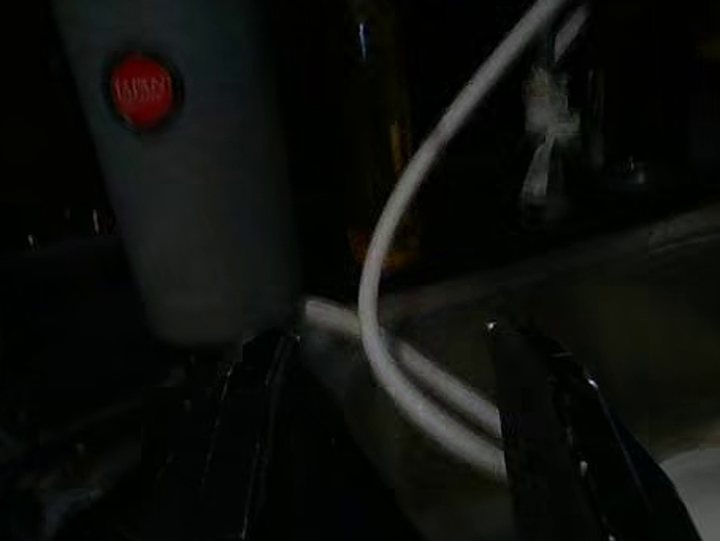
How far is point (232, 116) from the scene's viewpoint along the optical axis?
0.349m

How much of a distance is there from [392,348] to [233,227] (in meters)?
0.133

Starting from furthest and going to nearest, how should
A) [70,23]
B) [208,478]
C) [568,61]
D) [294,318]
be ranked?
[568,61] > [294,318] > [70,23] > [208,478]

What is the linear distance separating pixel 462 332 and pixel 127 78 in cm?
27.3

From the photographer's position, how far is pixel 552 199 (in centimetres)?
52.7

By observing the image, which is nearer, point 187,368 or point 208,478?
point 208,478

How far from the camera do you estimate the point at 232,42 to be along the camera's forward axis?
338 millimetres

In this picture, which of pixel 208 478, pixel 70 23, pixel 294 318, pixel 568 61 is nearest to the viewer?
pixel 208 478

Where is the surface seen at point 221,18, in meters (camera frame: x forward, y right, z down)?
(0.330, -0.072, -0.131)

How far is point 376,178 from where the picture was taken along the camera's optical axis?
460 millimetres

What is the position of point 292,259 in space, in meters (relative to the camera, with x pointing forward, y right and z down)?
(0.409, -0.043, -0.007)

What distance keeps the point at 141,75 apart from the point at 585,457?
31.3 centimetres

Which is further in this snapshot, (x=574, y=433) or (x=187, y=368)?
(x=187, y=368)

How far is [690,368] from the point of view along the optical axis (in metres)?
0.534

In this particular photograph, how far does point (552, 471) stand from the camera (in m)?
0.078

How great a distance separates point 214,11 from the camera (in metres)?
0.328

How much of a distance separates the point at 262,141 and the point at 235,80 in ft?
0.126

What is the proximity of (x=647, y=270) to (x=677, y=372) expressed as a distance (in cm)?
9.5

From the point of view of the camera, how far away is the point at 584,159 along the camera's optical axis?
1.607 feet

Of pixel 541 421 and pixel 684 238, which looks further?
pixel 684 238

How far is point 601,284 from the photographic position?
490 millimetres

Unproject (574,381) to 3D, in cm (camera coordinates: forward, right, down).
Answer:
(8.4, 2.8, 1.4)

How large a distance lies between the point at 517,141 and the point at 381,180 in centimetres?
15.6
